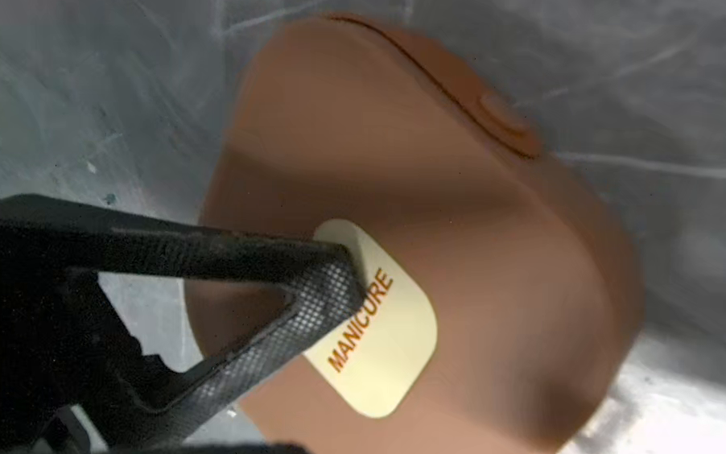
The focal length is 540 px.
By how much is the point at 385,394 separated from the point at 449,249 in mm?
38

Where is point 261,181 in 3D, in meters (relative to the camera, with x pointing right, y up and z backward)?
(-0.023, 0.009, -0.136)

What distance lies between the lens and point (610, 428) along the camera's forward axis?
120mm

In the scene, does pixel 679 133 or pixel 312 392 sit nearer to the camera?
pixel 679 133

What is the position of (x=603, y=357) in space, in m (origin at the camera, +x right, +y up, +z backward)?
(0.048, -0.024, -0.100)

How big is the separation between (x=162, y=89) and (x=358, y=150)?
0.101 meters

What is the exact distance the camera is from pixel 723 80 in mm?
97

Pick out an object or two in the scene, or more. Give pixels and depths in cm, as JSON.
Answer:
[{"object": "brown case", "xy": [444, 220], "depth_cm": 11.1}]

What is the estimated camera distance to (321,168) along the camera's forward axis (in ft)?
0.411

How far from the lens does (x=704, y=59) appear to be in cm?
9.9

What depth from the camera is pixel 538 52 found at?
11.8 centimetres

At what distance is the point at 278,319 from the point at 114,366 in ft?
0.128

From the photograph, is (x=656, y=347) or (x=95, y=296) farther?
(x=95, y=296)

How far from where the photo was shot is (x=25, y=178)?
26.0 cm

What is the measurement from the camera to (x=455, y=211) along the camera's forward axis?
10.9 cm

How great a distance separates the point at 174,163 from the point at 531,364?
14.1 cm

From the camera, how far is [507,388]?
109mm

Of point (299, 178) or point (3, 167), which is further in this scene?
point (3, 167)
